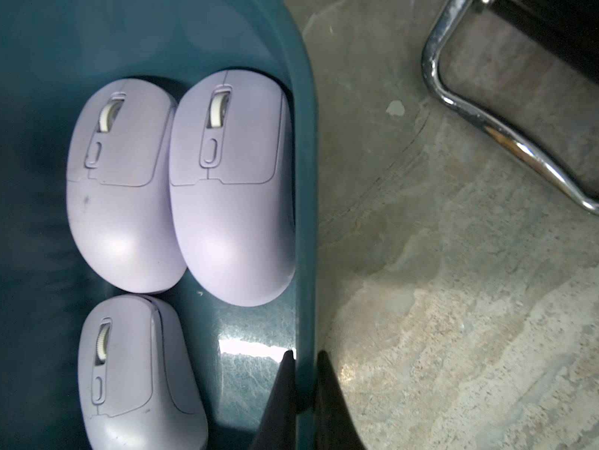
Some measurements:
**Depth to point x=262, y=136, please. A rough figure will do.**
0.11 m

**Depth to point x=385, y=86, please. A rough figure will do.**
0.13 m

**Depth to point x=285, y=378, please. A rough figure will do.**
0.08 m

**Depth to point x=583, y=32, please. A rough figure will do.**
0.10 m

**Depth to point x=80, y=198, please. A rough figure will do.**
0.12 m

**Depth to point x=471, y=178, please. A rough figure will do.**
0.12 m

